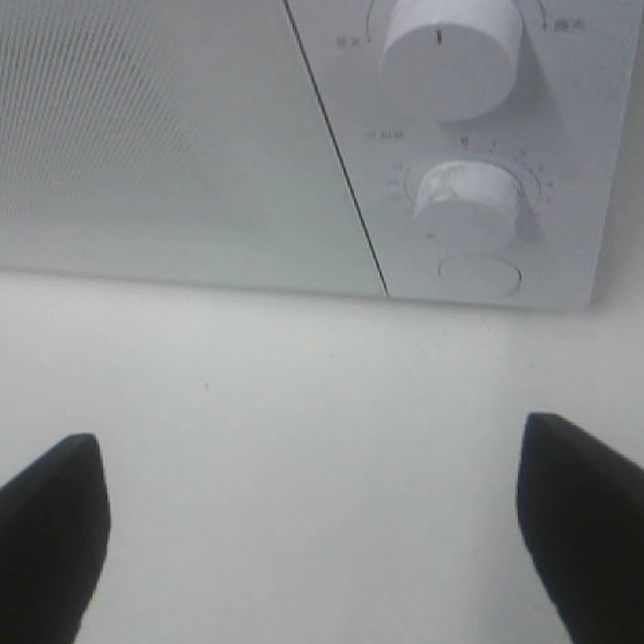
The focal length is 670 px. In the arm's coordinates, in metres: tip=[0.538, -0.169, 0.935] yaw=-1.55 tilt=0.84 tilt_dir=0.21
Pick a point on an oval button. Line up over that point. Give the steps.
Oval button: at (482, 274)
Going straight down, the gripper lands at: (382, 565)
Gap right in the image ≈ 0.054 m
Gap up in the image ≈ 0.109 m
Image right, in the arm's axes = (cos(yaw), sin(yaw)) = (cos(-1.55), sin(-1.55)) = (0.021, -1.000)
Image up, in the arm's axes = (-sin(yaw), cos(yaw)) = (1.000, 0.021)
Move = gap right × image right + gap up × image up = 0.054 × (0.021, -1.000) + 0.109 × (1.000, 0.021) = (0.110, -0.052) m
New position = tip + move = (0.538, -0.169) + (0.110, -0.052) = (0.648, -0.221) m
Distance to move = √(0.110² + (-0.052)²) = 0.122 m
Lined up to begin with (within 0.02 m)? 0.122 ≥ 0.02, so no
